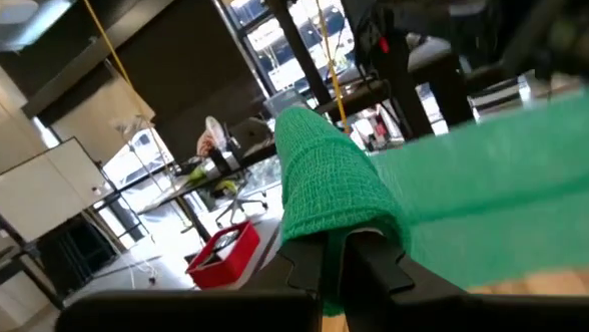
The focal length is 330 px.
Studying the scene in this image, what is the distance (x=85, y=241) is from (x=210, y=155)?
106.15 inches

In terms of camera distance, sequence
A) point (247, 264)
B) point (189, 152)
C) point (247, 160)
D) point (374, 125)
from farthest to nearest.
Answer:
point (189, 152), point (374, 125), point (247, 264), point (247, 160)

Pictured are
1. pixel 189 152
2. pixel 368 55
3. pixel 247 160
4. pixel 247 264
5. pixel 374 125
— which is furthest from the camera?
pixel 189 152

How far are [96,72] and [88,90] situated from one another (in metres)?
0.24

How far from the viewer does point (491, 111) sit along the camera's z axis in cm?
270.7

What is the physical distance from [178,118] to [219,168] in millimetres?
1553

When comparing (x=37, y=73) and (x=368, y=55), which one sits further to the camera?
(x=37, y=73)

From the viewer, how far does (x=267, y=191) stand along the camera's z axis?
3.68 m

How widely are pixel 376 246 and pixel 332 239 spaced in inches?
0.70

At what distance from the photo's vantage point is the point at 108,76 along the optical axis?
3.55m

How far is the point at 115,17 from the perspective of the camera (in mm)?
3310

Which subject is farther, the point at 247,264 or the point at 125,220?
the point at 125,220

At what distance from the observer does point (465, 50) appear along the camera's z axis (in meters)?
0.34

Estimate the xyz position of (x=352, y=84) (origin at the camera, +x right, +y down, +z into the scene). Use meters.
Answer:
(0.176, -0.248, 0.999)

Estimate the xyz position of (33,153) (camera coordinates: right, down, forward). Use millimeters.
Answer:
(-2988, -137, 3659)

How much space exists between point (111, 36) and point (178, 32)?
2.455ft

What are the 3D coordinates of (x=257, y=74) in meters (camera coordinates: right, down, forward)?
(-0.379, -0.940, 3.364)

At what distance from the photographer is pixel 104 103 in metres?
3.65

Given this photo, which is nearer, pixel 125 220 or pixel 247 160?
pixel 247 160

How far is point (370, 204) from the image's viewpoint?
3.50 inches

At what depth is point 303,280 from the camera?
0.203ft

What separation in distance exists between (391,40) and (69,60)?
161.38 inches

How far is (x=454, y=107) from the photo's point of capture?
0.92 m
